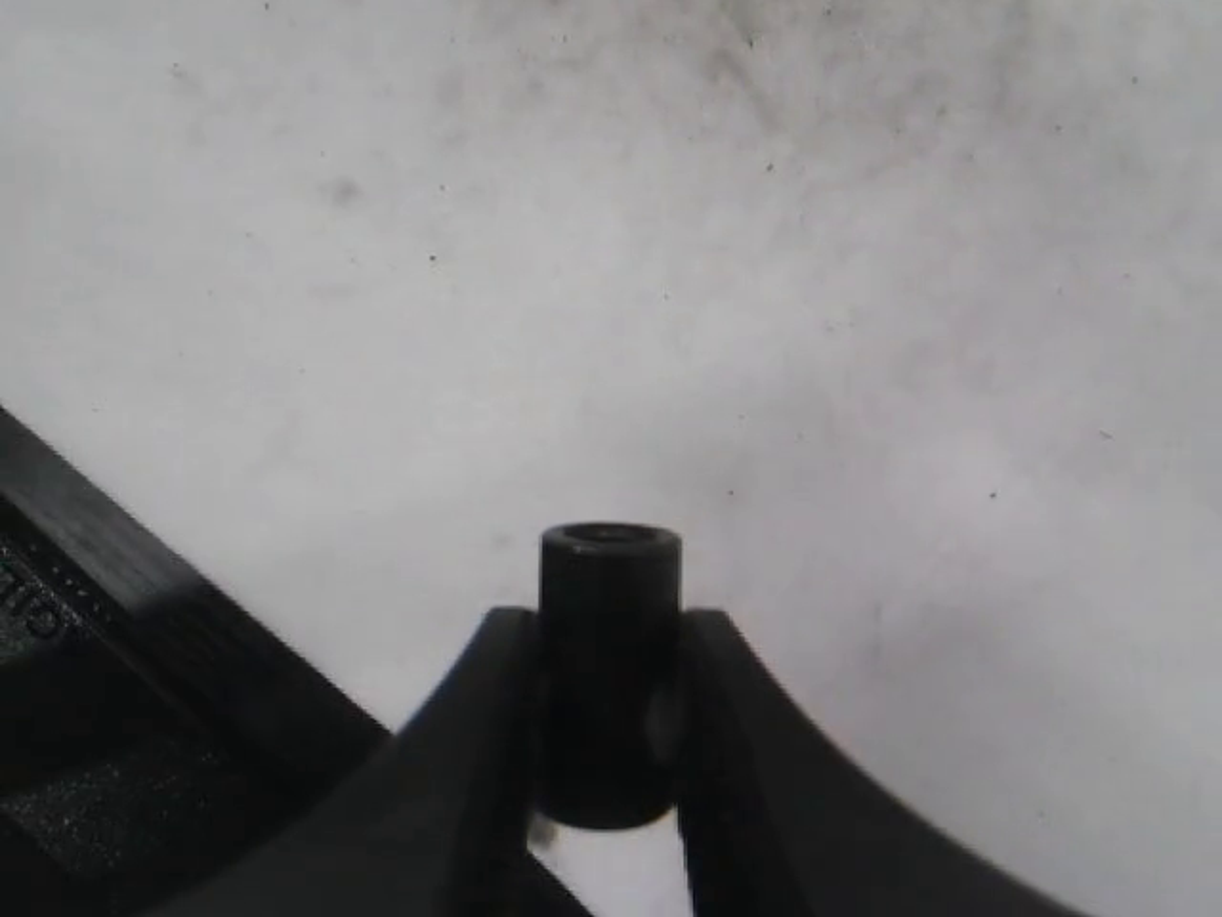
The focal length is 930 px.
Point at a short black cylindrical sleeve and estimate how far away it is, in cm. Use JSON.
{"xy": [611, 575], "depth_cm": 10.9}
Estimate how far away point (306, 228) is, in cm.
29.4
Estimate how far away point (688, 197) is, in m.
0.296
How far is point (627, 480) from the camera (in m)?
0.299
